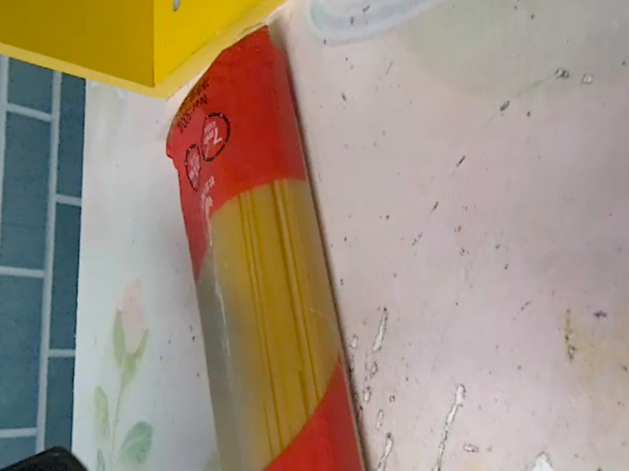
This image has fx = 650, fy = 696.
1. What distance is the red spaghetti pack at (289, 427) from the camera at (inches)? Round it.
10in
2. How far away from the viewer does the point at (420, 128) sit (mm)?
245mm
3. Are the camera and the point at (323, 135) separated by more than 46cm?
No
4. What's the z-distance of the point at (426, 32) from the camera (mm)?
248mm
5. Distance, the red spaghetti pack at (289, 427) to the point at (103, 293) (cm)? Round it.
28cm
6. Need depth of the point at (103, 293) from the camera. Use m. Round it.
0.49m
